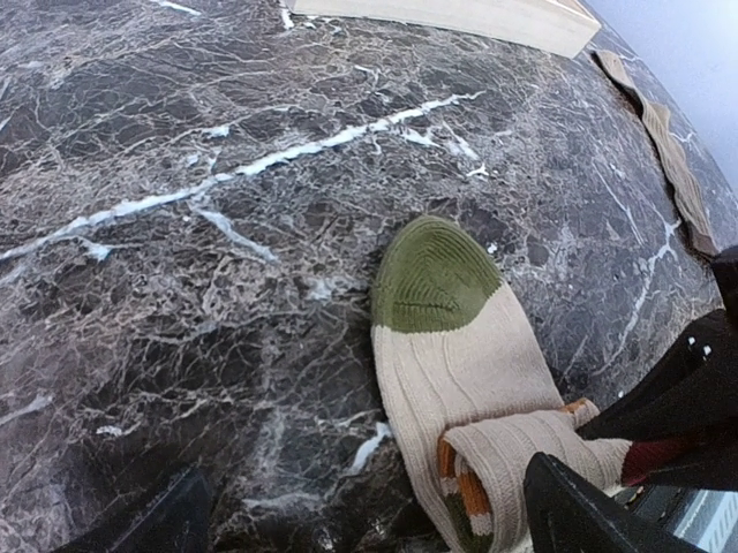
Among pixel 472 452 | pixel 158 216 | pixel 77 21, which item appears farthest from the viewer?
pixel 77 21

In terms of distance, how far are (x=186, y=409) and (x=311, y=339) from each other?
0.048 meters

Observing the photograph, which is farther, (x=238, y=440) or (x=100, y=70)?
(x=100, y=70)

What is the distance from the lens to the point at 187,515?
0.078 meters

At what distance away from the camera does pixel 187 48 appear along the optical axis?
168 millimetres

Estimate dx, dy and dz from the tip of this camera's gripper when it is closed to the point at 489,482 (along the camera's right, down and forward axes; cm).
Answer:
(3.5, 0.4, 0.6)

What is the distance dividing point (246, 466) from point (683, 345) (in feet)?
0.553

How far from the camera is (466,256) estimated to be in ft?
0.503

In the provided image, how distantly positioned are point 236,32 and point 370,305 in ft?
0.552

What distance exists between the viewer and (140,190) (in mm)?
131

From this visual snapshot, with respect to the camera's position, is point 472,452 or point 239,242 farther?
point 239,242

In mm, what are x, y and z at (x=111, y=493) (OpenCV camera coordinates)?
(-74, 65, 90)

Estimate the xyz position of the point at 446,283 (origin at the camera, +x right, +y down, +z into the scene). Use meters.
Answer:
(0.033, 0.002, 0.147)

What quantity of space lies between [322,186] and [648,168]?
322 mm

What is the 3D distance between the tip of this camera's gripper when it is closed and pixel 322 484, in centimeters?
2.7

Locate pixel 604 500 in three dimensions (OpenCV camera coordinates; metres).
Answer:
(0.051, 0.046, 0.062)

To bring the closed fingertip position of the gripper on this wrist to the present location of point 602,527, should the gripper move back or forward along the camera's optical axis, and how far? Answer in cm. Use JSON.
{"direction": "back", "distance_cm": 3.7}

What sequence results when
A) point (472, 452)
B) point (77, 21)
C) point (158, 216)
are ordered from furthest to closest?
point (77, 21) → point (158, 216) → point (472, 452)

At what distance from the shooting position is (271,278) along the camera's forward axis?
0.445 feet

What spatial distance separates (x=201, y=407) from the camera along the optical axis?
0.111m

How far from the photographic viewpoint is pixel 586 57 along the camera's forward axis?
0.364 metres

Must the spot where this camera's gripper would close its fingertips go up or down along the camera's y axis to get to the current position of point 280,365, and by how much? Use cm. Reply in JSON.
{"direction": "up", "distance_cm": 2.6}

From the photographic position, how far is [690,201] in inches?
11.81

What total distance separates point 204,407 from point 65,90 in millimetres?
160

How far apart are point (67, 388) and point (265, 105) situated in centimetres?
14.2

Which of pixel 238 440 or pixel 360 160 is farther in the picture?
pixel 360 160

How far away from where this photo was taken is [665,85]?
1.786 feet
